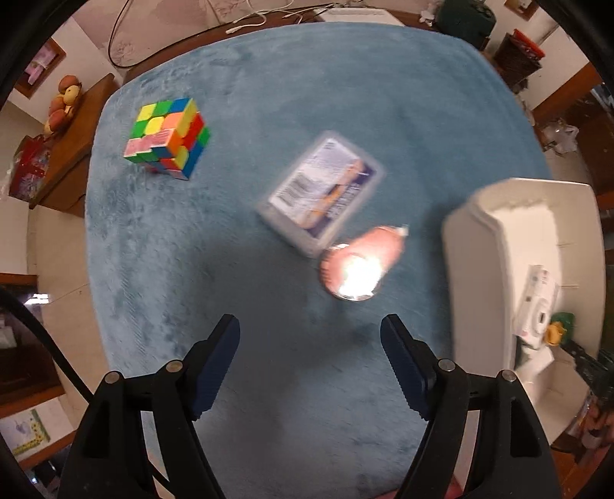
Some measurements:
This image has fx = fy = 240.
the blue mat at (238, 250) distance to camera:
18.8 cm
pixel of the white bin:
(510, 245)
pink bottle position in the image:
(363, 261)
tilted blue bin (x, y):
Not visible
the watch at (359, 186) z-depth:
Not in the image
